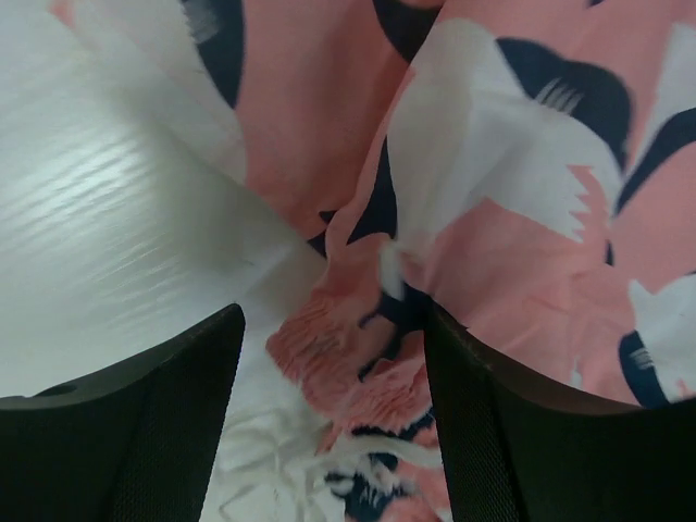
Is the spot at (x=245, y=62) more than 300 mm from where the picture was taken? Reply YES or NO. NO
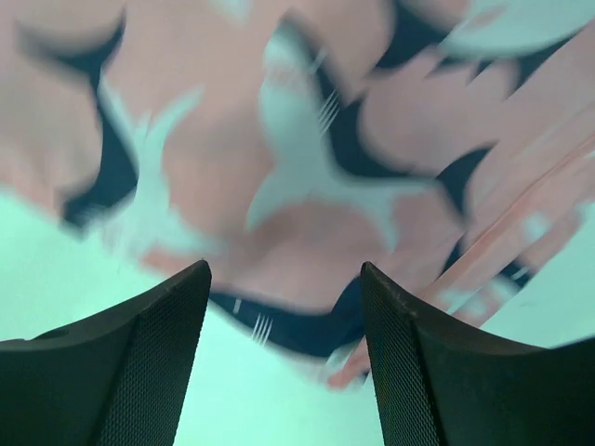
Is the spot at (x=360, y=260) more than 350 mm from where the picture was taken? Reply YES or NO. NO
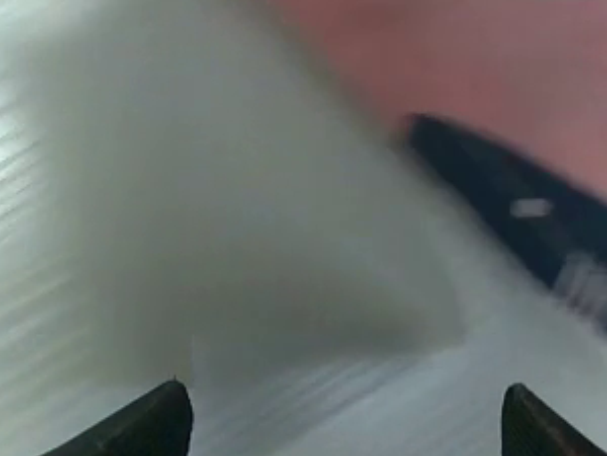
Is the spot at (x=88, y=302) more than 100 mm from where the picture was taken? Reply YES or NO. YES
